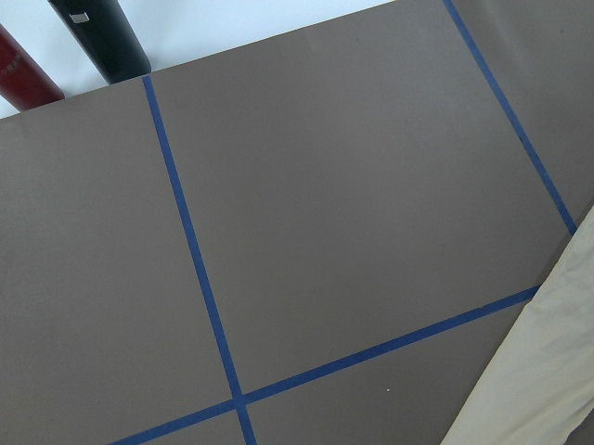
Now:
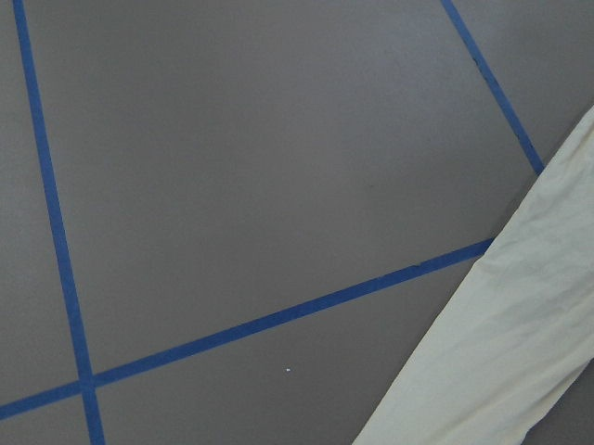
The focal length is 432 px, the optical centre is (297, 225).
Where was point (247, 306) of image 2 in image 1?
[353, 341]
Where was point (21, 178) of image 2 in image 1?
[171, 242]
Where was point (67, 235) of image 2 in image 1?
[212, 288]
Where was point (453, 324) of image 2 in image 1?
[510, 354]
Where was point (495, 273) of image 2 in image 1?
[541, 314]
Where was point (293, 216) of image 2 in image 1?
[384, 270]
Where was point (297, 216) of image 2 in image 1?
[387, 270]
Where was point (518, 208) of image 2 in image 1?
[557, 262]
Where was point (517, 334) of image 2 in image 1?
[558, 361]
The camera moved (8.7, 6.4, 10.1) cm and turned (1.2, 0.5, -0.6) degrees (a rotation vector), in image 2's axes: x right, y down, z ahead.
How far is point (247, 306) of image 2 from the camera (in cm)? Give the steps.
In image 1: (353, 341)
Lens distortion: small
With the camera's turn undone = (353, 341) rotated by (-1.2, -0.5, 0.6) degrees = (348, 351)
Shift in x = 348 - 247 = 101 px
Pixels from centre = 348 - 297 = 51 px
Depth = (focal length * move right - pixels from centre * move ahead) / shift = (432 * 8.7 - 51 * 10.1) / 101 = (3758.4 - 515.1) / 101 = 3243.3 / 101 = 32.1 cm
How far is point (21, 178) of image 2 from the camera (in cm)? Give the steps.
In image 1: (171, 242)
Lens distortion: small
With the camera's turn undone = (171, 242) rotated by (-1.2, -0.5, 0.6) degrees = (167, 250)
Shift in x = 167 - 21 = 146 px
Pixels from centre = 167 - 297 = -130 px
Depth = (focal length * move right - pixels from centre * move ahead) / shift = (432 * 8.7 - (-130) * 10.1) / 146 = (3758.4 - (-1313)) / 146 = 5071.4 / 146 = 34.7 cm
